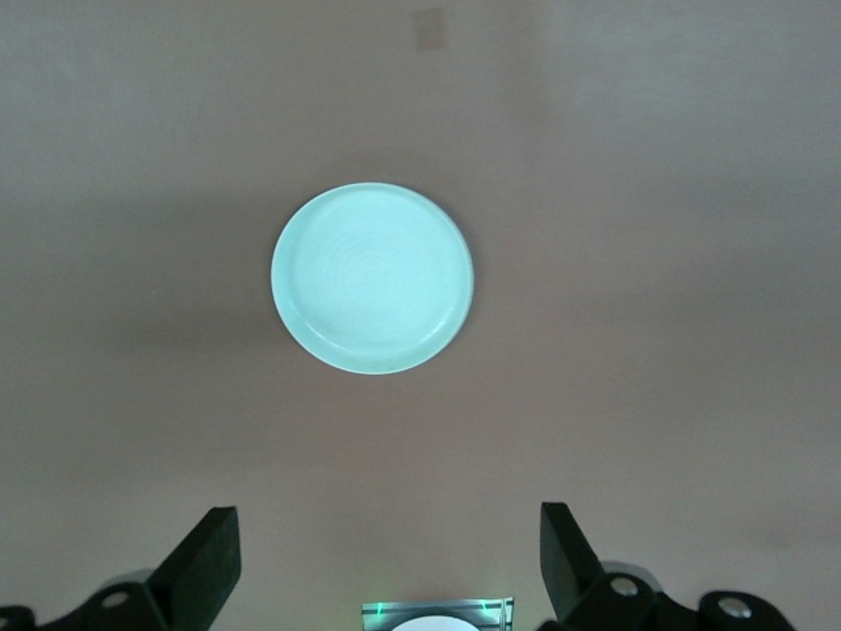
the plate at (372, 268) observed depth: 48.4 cm
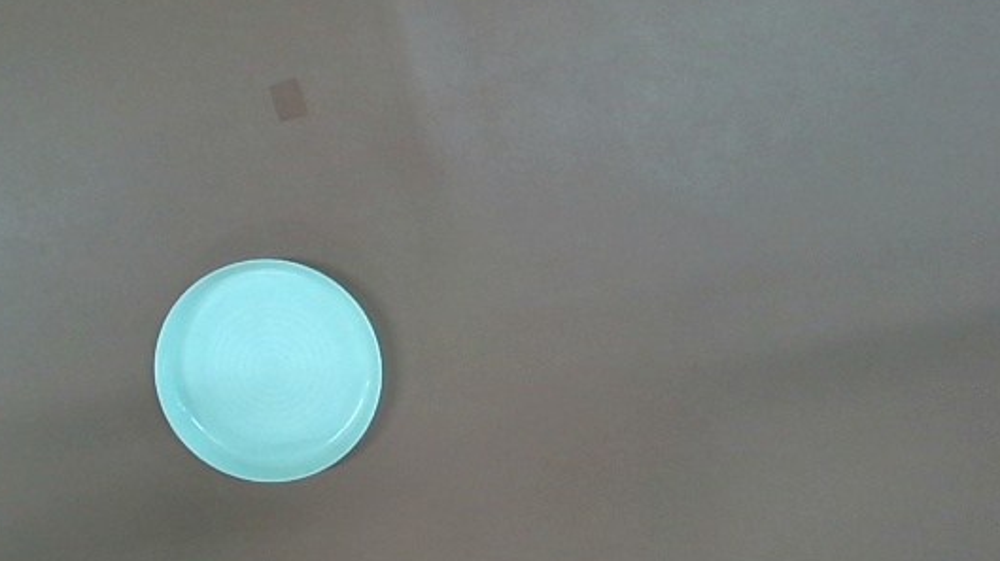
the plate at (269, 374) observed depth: 61.2 cm
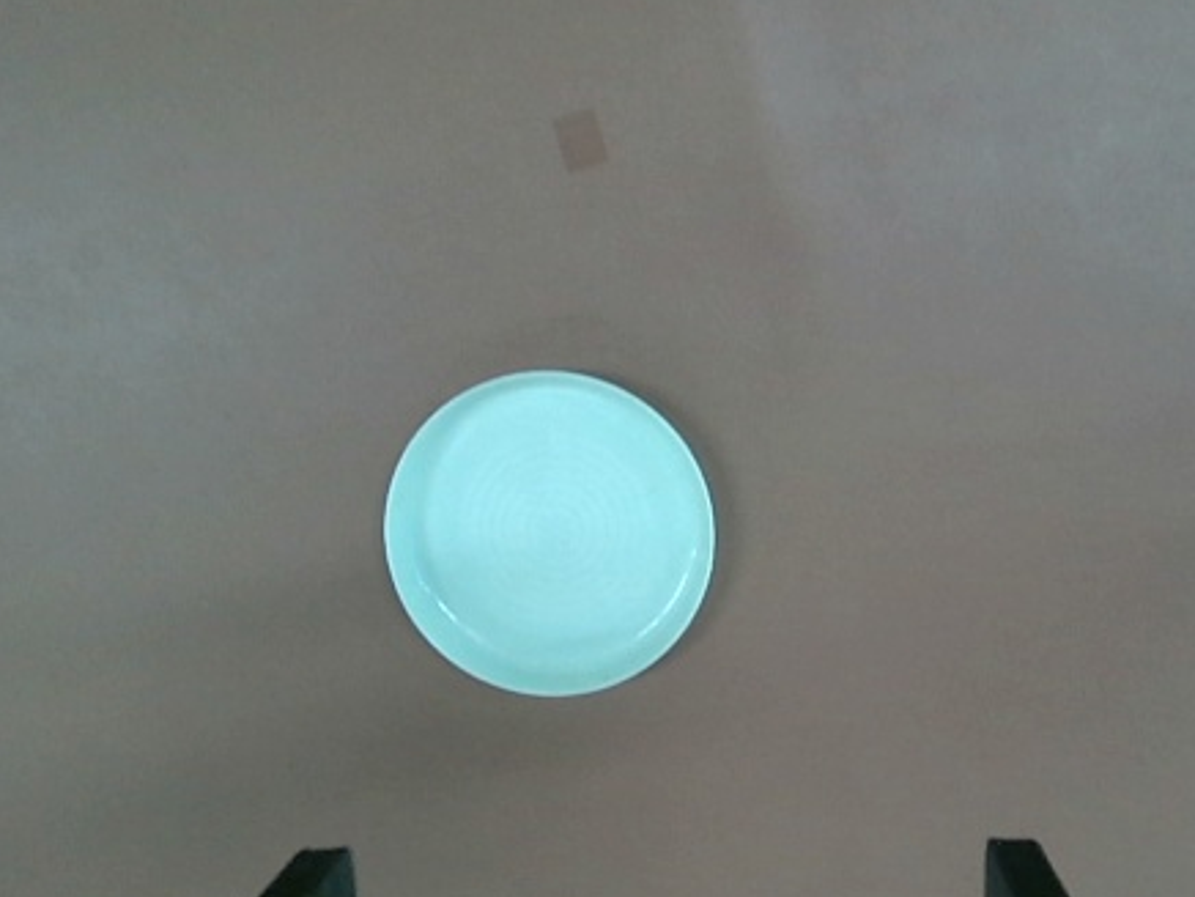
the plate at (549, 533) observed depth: 61.2 cm
